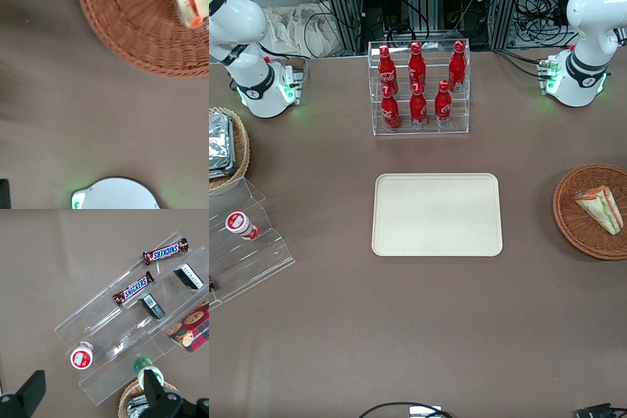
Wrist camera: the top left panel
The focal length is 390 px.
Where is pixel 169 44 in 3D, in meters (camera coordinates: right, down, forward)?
(0.101, -0.093, 0.597)

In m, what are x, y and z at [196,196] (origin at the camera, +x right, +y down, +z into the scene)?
(0.175, 0.172, 0.748)

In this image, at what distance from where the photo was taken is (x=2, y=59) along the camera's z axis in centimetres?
69.8

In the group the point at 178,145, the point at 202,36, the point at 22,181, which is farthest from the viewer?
the point at 22,181

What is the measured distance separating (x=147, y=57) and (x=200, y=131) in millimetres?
181

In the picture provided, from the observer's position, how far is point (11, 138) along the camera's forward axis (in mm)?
774

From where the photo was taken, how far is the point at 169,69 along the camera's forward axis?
0.582m

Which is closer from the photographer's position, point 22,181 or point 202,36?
point 202,36

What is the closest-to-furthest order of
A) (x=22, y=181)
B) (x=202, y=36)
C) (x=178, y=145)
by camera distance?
(x=202, y=36)
(x=178, y=145)
(x=22, y=181)

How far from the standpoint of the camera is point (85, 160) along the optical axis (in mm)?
763

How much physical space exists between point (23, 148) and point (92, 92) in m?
0.187

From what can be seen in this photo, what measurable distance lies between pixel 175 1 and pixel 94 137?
32.2 centimetres

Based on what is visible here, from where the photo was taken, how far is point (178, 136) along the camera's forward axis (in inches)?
27.35

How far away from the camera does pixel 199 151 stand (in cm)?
70.0

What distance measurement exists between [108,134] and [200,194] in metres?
0.207

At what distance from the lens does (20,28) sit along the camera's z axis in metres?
0.663

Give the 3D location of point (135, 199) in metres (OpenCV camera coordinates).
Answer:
(0.057, 0.167, 0.720)

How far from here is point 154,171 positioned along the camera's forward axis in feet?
2.431

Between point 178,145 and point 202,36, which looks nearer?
point 202,36

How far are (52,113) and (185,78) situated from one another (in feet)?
0.861

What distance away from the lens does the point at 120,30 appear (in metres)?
0.590

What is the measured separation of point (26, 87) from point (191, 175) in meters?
0.336
